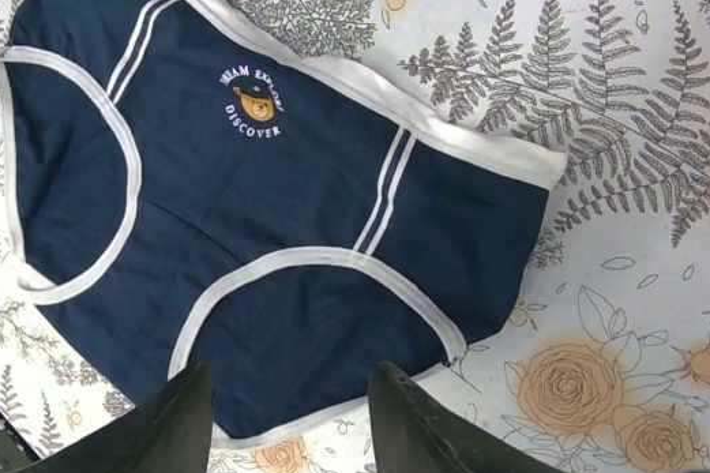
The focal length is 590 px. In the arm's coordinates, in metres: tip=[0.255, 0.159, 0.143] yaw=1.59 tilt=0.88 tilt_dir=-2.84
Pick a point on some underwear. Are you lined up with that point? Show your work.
Underwear: pixel (273, 229)
Where the gripper would land if lowered straight down: (386, 326)
Offset right in the picture ≈ -0.056 m
Offset up in the picture ≈ 0.047 m
Picture right, in the arm's axes = (cos(yaw), sin(yaw)) = (cos(1.59), sin(1.59)) = (-0.019, 1.000)
Picture up, in the arm's axes = (-sin(yaw), cos(yaw)) = (-1.000, -0.019)
Move = offset right × picture right + offset up × picture up = -0.056 × (-0.019, 1.000) + 0.047 × (-1.000, -0.019) = (-0.046, -0.057) m
New position = tip + move = (0.255, 0.159) + (-0.046, -0.057) = (0.209, 0.102) m
Length of the move = √((-0.046)² + (-0.057)²) = 0.073 m
Lined up (within 0.02 m)? 0.073 ≥ 0.02, so no
